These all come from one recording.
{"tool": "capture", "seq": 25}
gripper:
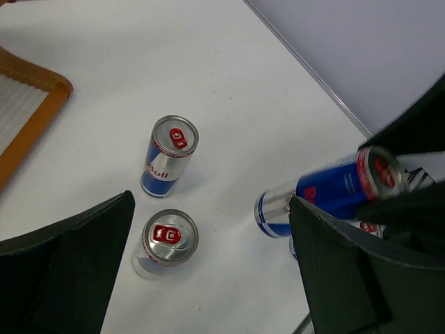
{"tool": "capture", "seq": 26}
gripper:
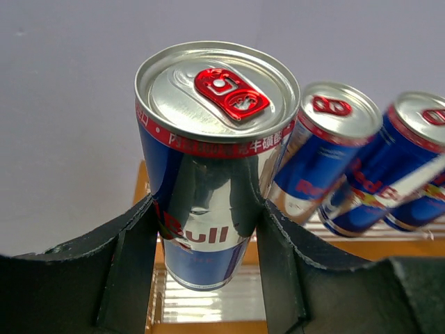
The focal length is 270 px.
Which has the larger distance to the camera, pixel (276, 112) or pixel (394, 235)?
pixel (394, 235)
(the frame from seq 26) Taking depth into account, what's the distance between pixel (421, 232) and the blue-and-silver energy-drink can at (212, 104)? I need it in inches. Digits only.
11.4
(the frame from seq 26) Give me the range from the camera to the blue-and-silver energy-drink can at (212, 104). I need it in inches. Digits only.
3.2
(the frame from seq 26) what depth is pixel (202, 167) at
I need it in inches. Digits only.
3.2
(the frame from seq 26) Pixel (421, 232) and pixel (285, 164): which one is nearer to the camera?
pixel (285, 164)
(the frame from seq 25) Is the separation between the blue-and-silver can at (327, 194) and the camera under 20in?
yes
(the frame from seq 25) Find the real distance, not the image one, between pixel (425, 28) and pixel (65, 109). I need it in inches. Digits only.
27.5
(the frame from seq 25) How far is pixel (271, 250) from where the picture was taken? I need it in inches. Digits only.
16.9
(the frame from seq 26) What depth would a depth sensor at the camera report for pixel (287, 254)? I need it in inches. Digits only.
3.1
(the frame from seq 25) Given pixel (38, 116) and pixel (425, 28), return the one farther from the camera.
pixel (425, 28)
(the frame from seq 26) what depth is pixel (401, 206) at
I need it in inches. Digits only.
9.8
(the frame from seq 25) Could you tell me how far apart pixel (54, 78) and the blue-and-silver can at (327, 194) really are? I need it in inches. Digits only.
15.7
